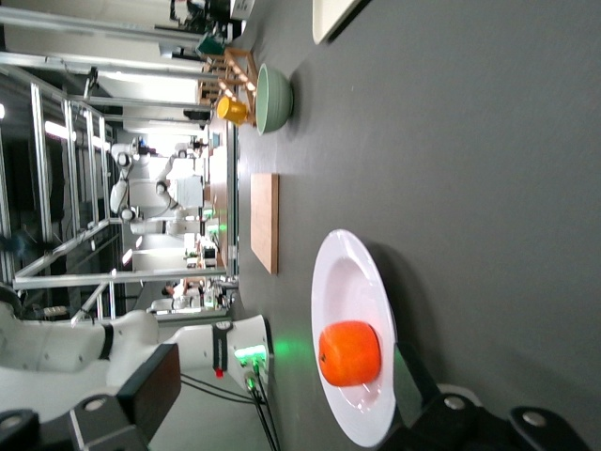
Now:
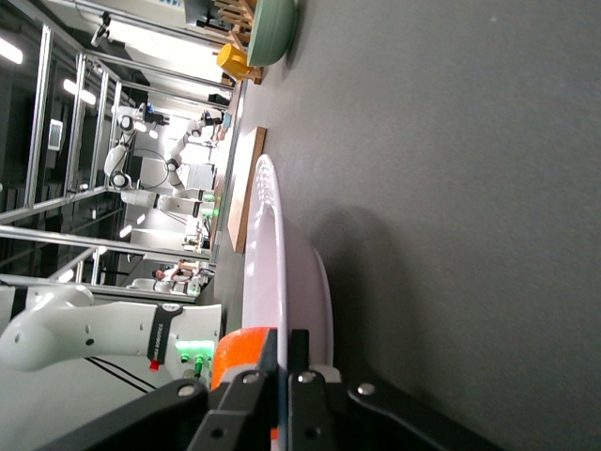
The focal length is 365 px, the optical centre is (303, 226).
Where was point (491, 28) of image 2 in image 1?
[426, 192]
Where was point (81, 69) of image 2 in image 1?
[68, 113]
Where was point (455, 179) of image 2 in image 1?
[422, 256]
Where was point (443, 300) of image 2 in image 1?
[425, 308]
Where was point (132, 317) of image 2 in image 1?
[196, 338]
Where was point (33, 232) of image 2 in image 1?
[63, 278]
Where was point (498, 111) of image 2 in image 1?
[433, 232]
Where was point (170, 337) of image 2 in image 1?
[229, 349]
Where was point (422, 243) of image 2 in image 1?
[412, 283]
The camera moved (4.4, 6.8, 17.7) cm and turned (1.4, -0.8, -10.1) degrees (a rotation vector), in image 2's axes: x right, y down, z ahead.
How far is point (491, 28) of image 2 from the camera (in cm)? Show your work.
Match in image 1: (426, 192)
Lens distortion: small
Corrected for the turn = (426, 192) rotated by (-1.4, 0.8, 10.1) degrees = (435, 223)
Disparity in y = 223 - 28 = 195 px
Pixels from centre = 223 - 226 = -3 px
Depth = (focal length * move down - pixels from centre * move ahead) / disparity = (365 * 6.8 - (-3) * 17.7) / 195 = (2482 - (-53.1)) / 195 = 2535.1 / 195 = 13.0 cm
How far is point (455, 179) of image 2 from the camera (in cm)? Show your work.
Match in image 1: (422, 256)
Lens distortion: small
Corrected for the turn = (422, 256) rotated by (-1.4, 0.8, 10.1) degrees = (420, 286)
Disparity in y = 286 - 179 = 107 px
Pixels from centre = 286 - 226 = 60 px
Depth = (focal length * move down - pixels from centre * move ahead) / disparity = (365 * 6.8 - 60 * 17.7) / 107 = (2482 - 1062) / 107 = 1420 / 107 = 13.3 cm
